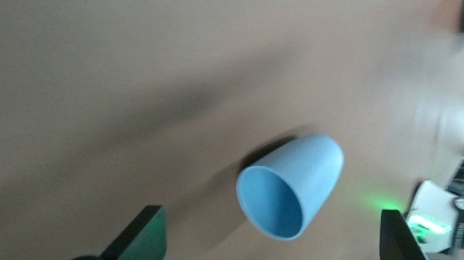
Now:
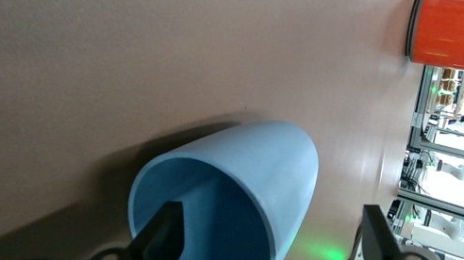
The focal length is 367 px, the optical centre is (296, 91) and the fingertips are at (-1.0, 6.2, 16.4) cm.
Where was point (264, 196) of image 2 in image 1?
[299, 189]
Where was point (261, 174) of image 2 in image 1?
[299, 175]
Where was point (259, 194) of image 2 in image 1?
[297, 188]
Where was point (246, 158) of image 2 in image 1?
[291, 166]
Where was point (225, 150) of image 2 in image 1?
[280, 162]
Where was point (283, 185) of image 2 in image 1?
[311, 180]
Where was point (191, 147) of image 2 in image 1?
[267, 162]
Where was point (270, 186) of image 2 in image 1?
[302, 181]
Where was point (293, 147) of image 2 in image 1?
[319, 157]
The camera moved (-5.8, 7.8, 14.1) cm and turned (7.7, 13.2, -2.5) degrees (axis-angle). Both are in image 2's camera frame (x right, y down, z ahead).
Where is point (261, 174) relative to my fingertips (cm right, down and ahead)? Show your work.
In image 1: (299, 175)
Lens distortion: small
Without the rotation = (299, 175) rotated by (-7.7, -13.2, 2.5) degrees = (206, 230)
Shift in y = 230 - 174 = 56 px
Pixels from centre = 230 - 91 = 139 px
Depth = (focal length * move down - pixels from centre * move ahead) / shift = (367 * 7.8 - 139 * 14.1) / 56 = (2862.6 - 1959.9) / 56 = 902.7 / 56 = 16.1 cm
Right of the camera = (x - centre x) * depth / focal length = (261 - 296) * 16.1 / 367 = -1.5 cm
Down from the camera = (y - centre y) * depth / focal length = (174 - 91) * 16.1 / 367 = 3.6 cm
From the fingertips = (right, down, depth) - fingertips = (-1.5, 3.6, 16.1) - (-1.0, 6.2, 16.4) = (-0.5, -2.6, -0.3) cm
Between the fingers? no
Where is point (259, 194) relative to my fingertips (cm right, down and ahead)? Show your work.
In image 1: (297, 188)
Lens distortion: small
Without the rotation = (297, 188) rotated by (-7.7, -13.2, 2.5) degrees = (203, 245)
Shift in x = 203 - 259 = -56 px
Pixels from centre = 203 - 296 = -93 px
Depth = (focal length * move right - pixels from centre * move ahead) / shift = (367 * (-5.8) - (-93) * 14.1) / (-56) = (-2128.6 - (-1311.3)) / (-56) = -817.3 / (-56) = 14.6 cm
Right of the camera = (x - centre x) * depth / focal length = (259 - 296) * 14.6 / 367 = -1.5 cm
Down from the camera = (y - centre y) * depth / focal length = (194 - 91) * 14.6 / 367 = 4.1 cm
From the fingertips = (right, down, depth) - fingertips = (-1.5, 4.1, 14.6) - (-1.0, 6.2, 16.4) = (-0.5, -2.1, -1.8) cm
Between the fingers? no
